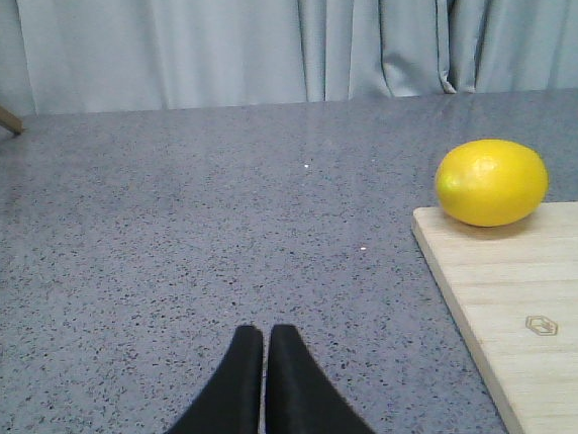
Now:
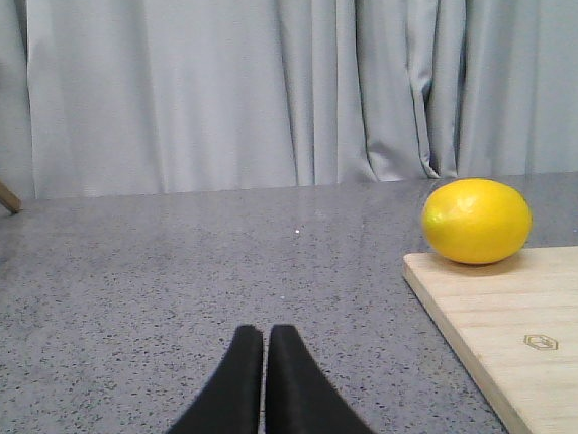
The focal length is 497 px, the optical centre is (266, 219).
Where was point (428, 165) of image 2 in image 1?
[446, 80]
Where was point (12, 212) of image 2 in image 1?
[15, 133]
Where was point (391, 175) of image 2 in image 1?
[406, 89]
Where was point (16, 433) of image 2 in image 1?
[50, 405]
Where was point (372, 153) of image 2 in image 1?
[387, 65]
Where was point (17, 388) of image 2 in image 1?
[45, 355]
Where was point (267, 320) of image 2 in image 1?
[277, 282]
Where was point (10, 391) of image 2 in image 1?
[39, 358]
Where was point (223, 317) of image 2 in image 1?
[235, 276]
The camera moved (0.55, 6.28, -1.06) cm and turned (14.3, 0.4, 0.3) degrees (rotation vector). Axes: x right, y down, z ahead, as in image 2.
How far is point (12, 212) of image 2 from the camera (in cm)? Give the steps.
Match in image 1: (15, 133)
Lens distortion: small
Corrected for the turn = (15, 133) rotated by (-14.3, -0.4, -0.3) degrees = (13, 259)
Shift in y = 259 - 212 = 47 px
Pixels from centre = 259 - 219 = 40 px
Depth = (focal length × move down - pixels from centre × move ahead) / shift = (497 × 6.28 - 40 × (-1.06)) / 47 = (3121.16 - (-42.4)) / 47 = 3163.56 / 47 = 67.3 cm
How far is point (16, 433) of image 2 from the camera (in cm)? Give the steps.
Match in image 1: (50, 405)
Lens distortion: small
Corrected for the turn = (50, 405) rotated by (-14.3, -0.4, -0.3) degrees = (16, 567)
Shift in y = 567 - 433 = 134 px
Pixels from centre = 567 - 219 = 348 px
Depth = (focal length × move down - pixels from centre × move ahead) / shift = (497 × 6.28 - 348 × (-1.06)) / 134 = (3121.16 - (-368.88)) / 134 = 3490.04 / 134 = 26.0 cm
